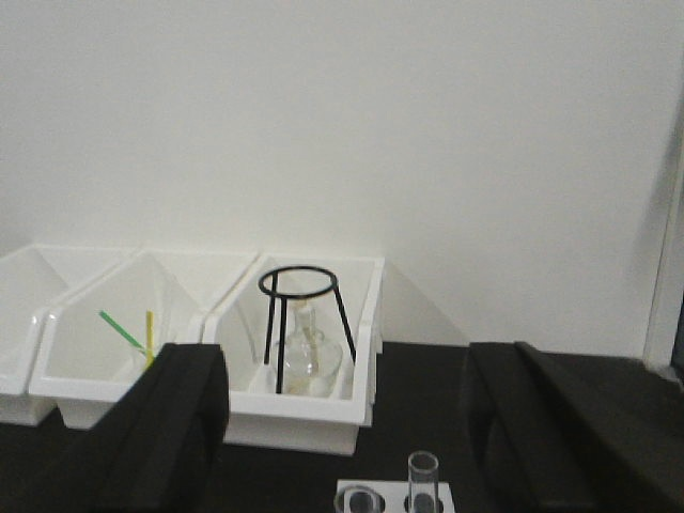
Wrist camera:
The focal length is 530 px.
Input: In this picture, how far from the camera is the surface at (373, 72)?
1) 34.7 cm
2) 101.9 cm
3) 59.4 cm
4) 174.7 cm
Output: 3
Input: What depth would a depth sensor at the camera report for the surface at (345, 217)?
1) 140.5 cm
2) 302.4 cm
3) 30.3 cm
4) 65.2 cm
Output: 4
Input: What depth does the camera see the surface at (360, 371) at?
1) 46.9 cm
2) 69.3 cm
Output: 1
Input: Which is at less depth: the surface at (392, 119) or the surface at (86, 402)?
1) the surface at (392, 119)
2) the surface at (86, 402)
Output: 2
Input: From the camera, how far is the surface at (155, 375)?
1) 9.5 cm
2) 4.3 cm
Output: 1
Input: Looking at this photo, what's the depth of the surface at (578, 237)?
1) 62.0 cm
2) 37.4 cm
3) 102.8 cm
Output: 1
